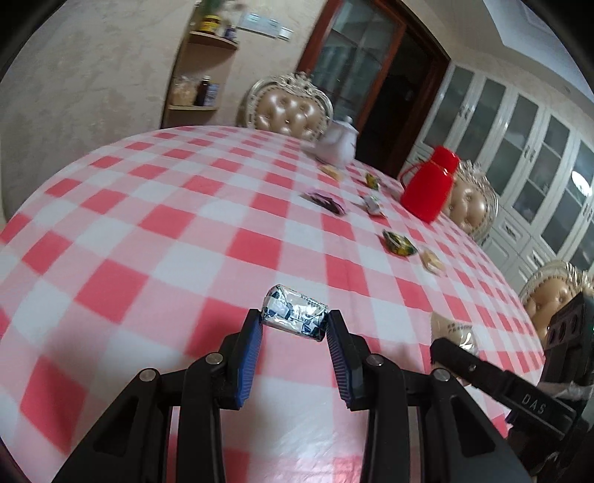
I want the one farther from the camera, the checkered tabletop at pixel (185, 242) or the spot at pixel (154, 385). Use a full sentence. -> For the checkered tabletop at pixel (185, 242) versus the spot at pixel (154, 385), the deeper object is the checkered tabletop at pixel (185, 242).
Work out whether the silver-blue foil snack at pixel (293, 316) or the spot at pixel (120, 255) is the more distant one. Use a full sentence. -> Of the silver-blue foil snack at pixel (293, 316) and the spot at pixel (120, 255), the one sitting further away is the spot at pixel (120, 255).
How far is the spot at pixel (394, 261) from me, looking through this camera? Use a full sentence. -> The spot at pixel (394, 261) appears at a camera distance of 33.6 cm.
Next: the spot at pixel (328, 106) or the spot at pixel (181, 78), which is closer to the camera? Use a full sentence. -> The nearer to the camera, of the spot at pixel (328, 106) and the spot at pixel (181, 78), is the spot at pixel (181, 78).
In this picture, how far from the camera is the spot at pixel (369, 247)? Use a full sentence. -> The camera is separated from the spot at pixel (369, 247) by 33.9 cm.
